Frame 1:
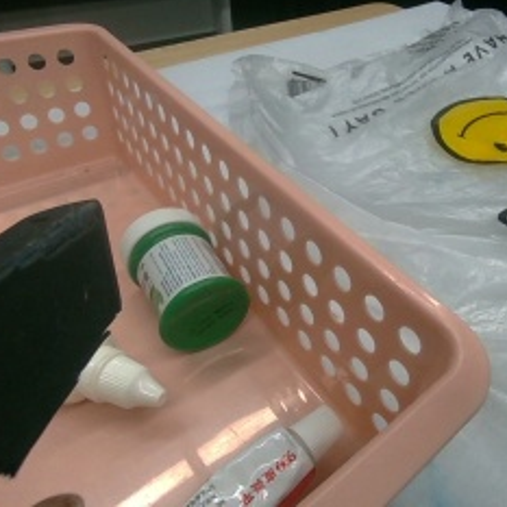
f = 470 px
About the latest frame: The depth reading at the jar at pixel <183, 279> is 19.0 cm.
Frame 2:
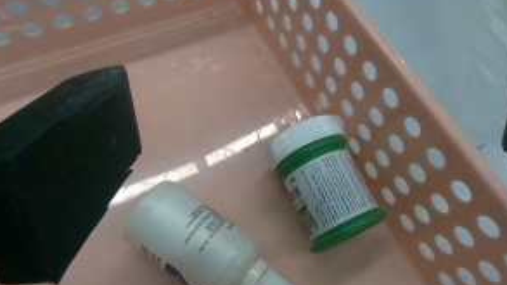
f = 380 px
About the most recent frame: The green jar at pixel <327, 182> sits 16.7 cm from the camera.
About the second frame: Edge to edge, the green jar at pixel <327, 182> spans 3.5 cm.
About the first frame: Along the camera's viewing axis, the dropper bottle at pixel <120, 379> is 17.2 cm out.
